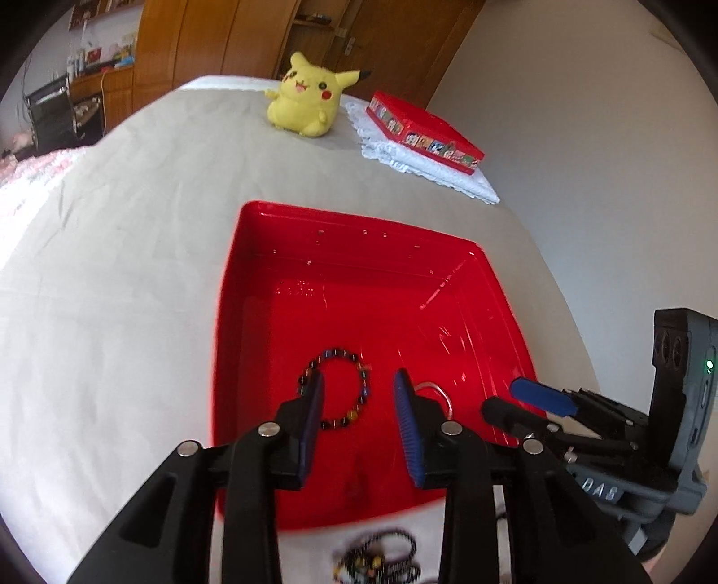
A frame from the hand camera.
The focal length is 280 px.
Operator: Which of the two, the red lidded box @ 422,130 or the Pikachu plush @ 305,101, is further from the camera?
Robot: red lidded box
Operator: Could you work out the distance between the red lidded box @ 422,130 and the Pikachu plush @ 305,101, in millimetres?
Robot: 240
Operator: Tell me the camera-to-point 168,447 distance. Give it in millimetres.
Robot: 140
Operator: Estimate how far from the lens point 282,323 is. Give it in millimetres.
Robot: 228
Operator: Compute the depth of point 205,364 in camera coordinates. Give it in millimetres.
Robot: 184
